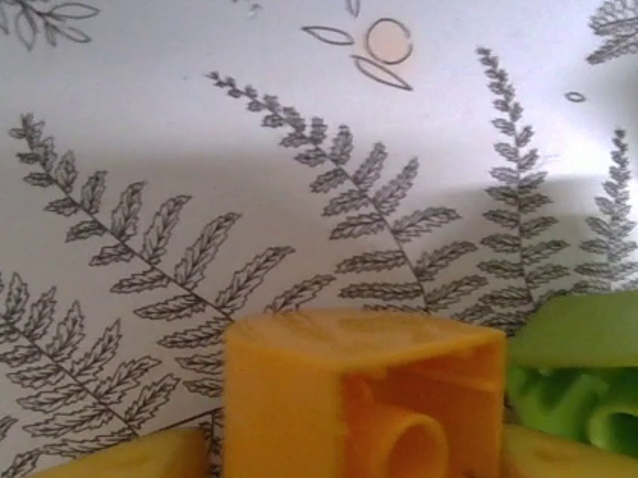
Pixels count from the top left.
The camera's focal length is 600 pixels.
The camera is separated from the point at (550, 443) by 8.1 cm.
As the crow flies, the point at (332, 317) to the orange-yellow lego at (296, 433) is 2.3 cm.
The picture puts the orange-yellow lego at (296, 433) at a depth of 6.8 cm.
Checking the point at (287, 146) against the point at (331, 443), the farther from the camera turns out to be the point at (287, 146).
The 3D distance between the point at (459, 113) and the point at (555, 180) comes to 2.0 cm.
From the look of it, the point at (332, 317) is 8.8 cm from the camera.
